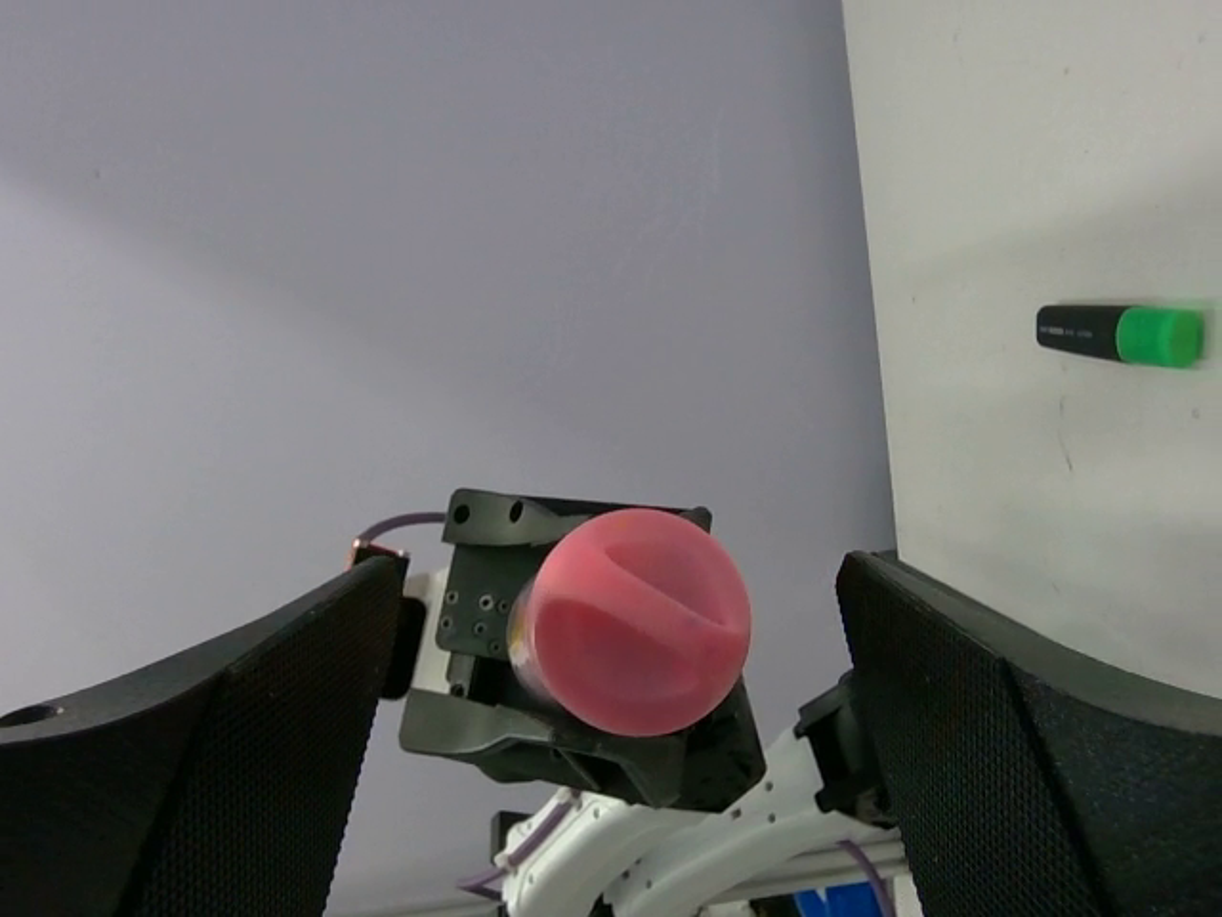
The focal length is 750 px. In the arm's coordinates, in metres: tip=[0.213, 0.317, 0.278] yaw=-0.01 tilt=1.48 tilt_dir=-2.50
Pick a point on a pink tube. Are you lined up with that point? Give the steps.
Pink tube: pixel (640, 621)
Where the gripper would land if lowered straight down: right of the image
Offset right in the image ~ 0.011 m (as if seen from straight overhead; perspective puts the point's pixel left of the landing spot)
Offset up in the image ~ 0.014 m
Image right, in the arm's axes = (cos(yaw), sin(yaw)) = (cos(-0.01), sin(-0.01)) = (1.000, -0.010)
Image up, in the arm's axes = (-sin(yaw), cos(yaw)) = (0.010, 1.000)
Move = offset right * image right + offset up * image up = 0.011 * (1.000, -0.010) + 0.014 * (0.010, 1.000) = (0.011, 0.014) m
Target = tip + move = (0.213, 0.317) + (0.011, 0.014) = (0.224, 0.331) m
Distance to move = sqrt(0.011**2 + 0.014**2) = 0.018 m
Lined up (within 0.02 m)? 0.018 < 0.02, so yes
